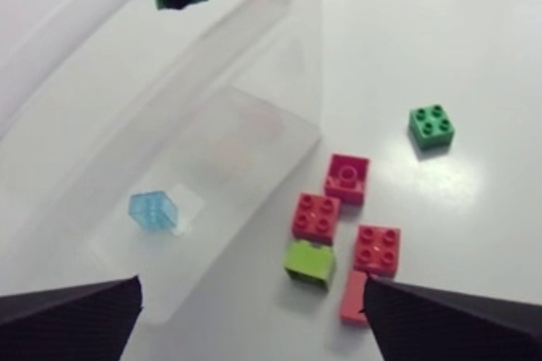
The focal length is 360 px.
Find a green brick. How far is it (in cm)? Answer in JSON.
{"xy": [432, 127], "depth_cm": 27.4}
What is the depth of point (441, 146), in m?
0.286
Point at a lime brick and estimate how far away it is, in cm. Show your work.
Position in the image: (311, 265)
Opposite edges: (286, 257), (335, 269)
Size in pixels = √((335 − 286)² + (269 − 257)²) = 50 px
True size ≈ 3.4 cm
Depth = focal length × true size / size in pixels = 360 × 3.4 / 50 = 24.5 cm
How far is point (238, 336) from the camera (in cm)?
25.8
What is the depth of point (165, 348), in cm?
26.6
